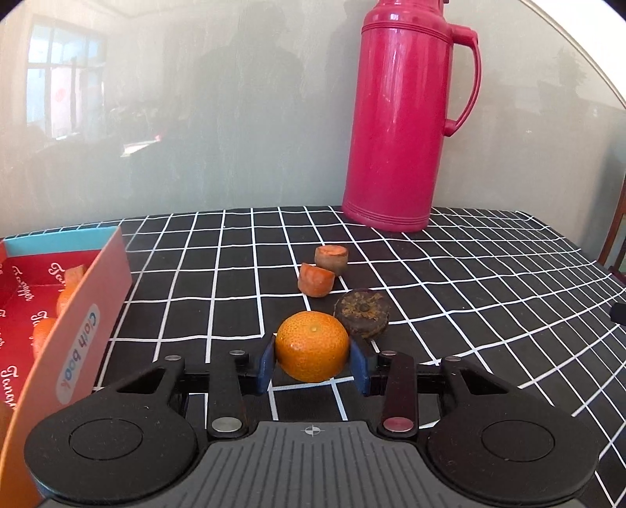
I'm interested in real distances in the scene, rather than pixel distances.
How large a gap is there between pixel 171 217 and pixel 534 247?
565 mm

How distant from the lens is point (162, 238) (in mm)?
314

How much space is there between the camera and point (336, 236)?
349 millimetres

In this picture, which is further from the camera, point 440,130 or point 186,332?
point 440,130

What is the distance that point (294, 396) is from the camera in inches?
6.32

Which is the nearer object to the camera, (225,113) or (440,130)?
(440,130)

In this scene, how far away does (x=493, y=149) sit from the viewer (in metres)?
0.472

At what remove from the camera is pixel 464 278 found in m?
0.287

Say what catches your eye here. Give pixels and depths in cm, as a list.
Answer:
- orange tangerine (312, 346): 12.6 cm
- dark dried fruit (363, 313): 19.6 cm
- red box (74, 313): 12.8 cm
- tall pink thermos (403, 117): 31.0 cm

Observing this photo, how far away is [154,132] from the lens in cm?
34.7

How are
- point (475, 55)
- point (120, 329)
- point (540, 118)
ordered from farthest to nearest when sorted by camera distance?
point (540, 118) → point (475, 55) → point (120, 329)

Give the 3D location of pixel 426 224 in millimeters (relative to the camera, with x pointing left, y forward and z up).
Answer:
(-162, 393, 66)

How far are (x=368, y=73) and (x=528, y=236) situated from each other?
390 millimetres

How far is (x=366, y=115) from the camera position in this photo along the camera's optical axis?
331 mm

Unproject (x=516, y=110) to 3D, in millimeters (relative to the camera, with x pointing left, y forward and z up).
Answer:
(-429, 434, 336)

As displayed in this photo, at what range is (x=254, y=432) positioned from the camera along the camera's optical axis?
0.058m

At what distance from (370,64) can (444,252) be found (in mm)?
255

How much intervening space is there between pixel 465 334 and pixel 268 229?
9.80 inches
